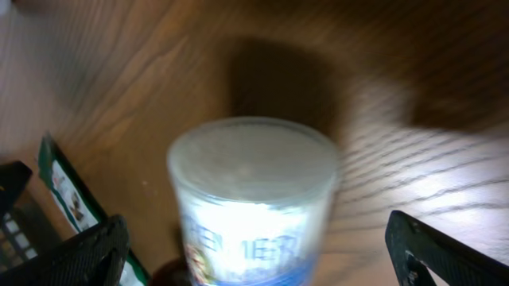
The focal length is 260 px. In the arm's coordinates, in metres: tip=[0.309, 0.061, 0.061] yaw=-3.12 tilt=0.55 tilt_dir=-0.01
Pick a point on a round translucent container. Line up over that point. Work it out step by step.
Round translucent container: pixel (280, 189)
Where the gripper would land: (257, 230)
Offset right in the picture ≈ 0.004 m
Offset up in the picture ≈ 0.014 m
Picture right, in the arm's axes = (cos(yaw), sin(yaw)) = (cos(-3.12), sin(-3.12)) = (-1.000, -0.022)
Picture up, in the arm's axes = (-sin(yaw), cos(yaw)) = (0.022, -1.000)
Move = offset right · picture right + offset up · picture up = 0.004 · (-1.000, -0.022) + 0.014 · (0.022, -1.000) = (-0.004, -0.014) m
Target = tip + move = (0.309, 0.061) + (-0.004, -0.014) = (0.305, 0.047) m
Distance to move = √((-0.004)² + (-0.014)²) = 0.015 m
Already lined up (within 0.02 m)? 0.015 < 0.02, so yes
